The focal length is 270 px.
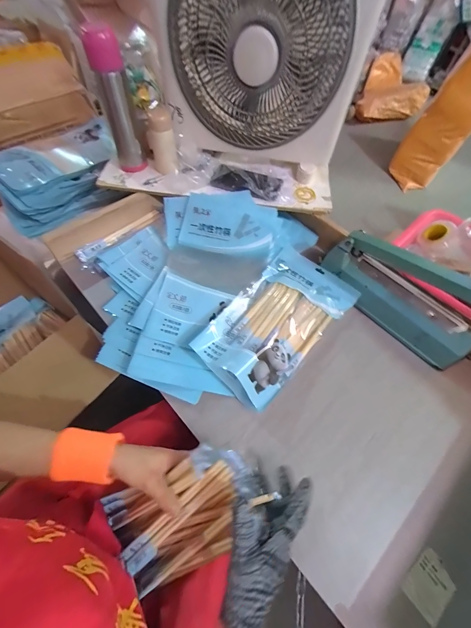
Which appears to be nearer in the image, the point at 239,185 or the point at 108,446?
the point at 108,446

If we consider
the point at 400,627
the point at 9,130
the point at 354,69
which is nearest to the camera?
the point at 400,627

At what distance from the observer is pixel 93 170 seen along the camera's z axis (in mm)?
744

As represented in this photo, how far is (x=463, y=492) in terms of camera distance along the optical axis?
41.9 cm

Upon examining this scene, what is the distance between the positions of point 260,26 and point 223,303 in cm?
46.3

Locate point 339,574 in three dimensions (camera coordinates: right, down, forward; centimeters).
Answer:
(13.8, 34.7, 35.5)

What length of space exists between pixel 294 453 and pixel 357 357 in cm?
21.7

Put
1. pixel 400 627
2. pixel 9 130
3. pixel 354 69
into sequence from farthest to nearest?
pixel 9 130
pixel 354 69
pixel 400 627

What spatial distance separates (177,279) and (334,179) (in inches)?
70.90

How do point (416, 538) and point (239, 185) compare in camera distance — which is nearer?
point (416, 538)

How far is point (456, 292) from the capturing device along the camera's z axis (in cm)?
43.0

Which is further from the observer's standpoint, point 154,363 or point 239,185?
point 239,185

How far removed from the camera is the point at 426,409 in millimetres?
463

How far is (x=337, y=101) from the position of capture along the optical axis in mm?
538

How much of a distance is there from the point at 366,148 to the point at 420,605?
2168 mm

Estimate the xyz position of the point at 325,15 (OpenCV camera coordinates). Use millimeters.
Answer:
(154, -510, 455)

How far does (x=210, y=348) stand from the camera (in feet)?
1.500

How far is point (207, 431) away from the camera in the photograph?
441 millimetres

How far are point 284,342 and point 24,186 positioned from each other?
749mm

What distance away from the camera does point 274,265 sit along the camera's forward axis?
1.958 feet

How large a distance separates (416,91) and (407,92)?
0.078 m

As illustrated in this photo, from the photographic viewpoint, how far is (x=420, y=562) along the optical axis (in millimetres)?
364

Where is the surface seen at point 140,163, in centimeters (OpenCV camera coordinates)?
(-22.9, -36.1, 64.1)
